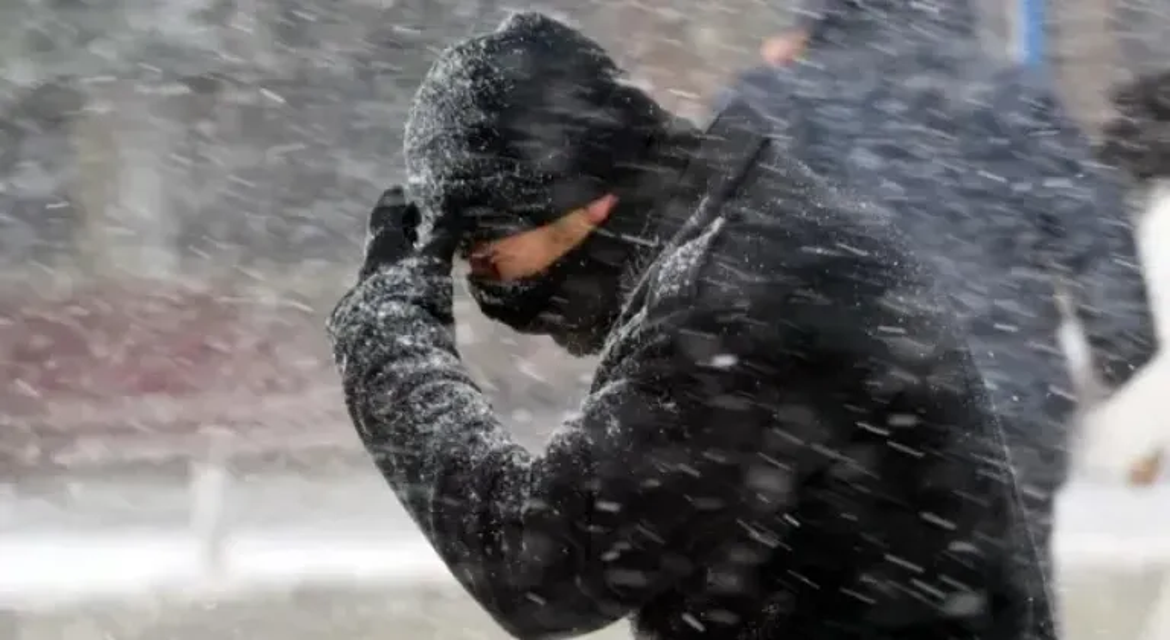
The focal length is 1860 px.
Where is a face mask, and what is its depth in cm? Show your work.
Position in the image: (567, 293)
Edge pixels: (492, 319), (643, 243)
Span in the image = √((643 - 492)² + (319 - 243)²) = 169 px
Physical span ≈ 14.7 cm
Depth = focal length × physical span / span in the image = 1860 × 14.7 / 169 = 161.8 cm
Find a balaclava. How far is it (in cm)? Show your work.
Position in the image: (543, 166)
Edge pixels: (494, 32), (604, 337)
Span in the image = √((604 - 494)² + (337 - 32)²) = 324 px
Physical span ≈ 27.5 cm
Depth = focal length × physical span / span in the image = 1860 × 27.5 / 324 = 157.9 cm
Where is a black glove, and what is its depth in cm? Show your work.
Position in the image: (405, 233)
Edge pixels: (367, 232), (457, 236)
Span in the image = √((457 - 367)² + (236 - 232)²) = 90 px
Physical span ≈ 7.9 cm
Depth = focal length × physical span / span in the image = 1860 × 7.9 / 90 = 163.3 cm
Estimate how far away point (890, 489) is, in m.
1.413
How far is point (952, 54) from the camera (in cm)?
206.1
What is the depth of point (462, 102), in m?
1.578
